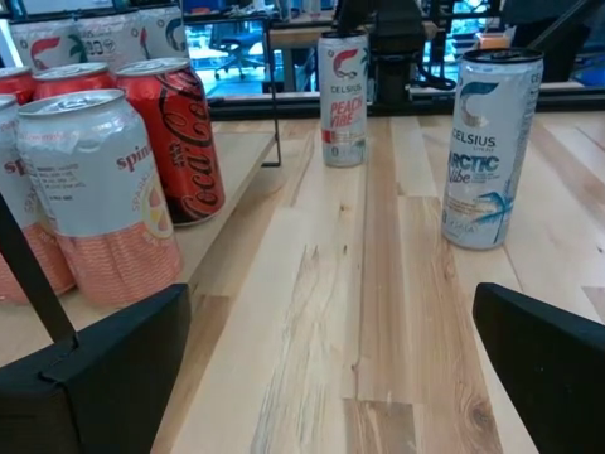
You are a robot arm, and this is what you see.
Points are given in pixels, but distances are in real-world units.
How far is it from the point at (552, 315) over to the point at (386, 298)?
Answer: around 25.1 cm
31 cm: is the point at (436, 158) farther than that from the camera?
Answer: yes
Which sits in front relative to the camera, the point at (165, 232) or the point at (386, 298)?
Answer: the point at (165, 232)
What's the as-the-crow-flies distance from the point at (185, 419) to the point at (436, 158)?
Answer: around 45.2 cm
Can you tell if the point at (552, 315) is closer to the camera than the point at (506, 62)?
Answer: yes
